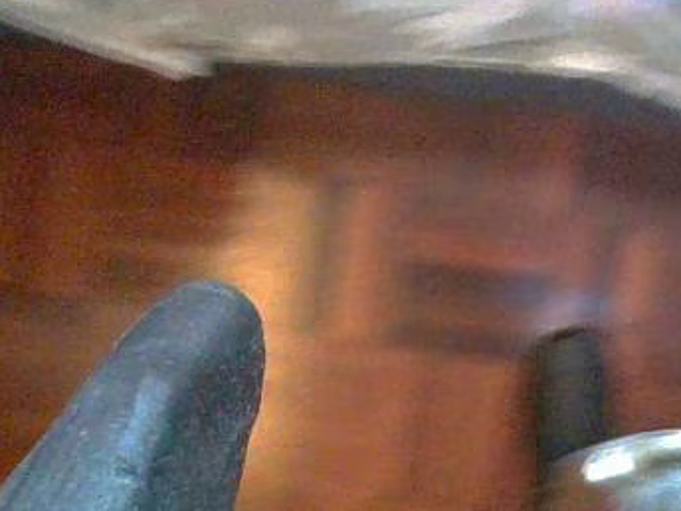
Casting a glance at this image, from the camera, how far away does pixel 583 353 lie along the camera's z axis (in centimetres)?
61.3

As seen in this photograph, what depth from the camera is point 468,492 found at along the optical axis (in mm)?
623

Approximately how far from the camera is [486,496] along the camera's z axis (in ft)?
2.038

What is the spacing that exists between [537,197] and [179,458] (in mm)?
605

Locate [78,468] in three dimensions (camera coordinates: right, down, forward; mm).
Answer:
(-20, 17, 63)

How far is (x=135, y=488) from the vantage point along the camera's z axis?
63mm

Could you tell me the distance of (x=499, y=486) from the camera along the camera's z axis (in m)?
0.621

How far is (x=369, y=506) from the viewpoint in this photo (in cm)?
63.4

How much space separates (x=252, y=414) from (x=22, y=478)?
0.037 meters

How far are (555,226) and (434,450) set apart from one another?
8.25 inches

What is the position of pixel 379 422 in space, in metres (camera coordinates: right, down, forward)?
(0.032, 0.138, 0.642)

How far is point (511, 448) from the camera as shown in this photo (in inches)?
24.56

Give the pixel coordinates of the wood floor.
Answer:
(402, 210)

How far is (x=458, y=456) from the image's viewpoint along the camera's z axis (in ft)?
2.062
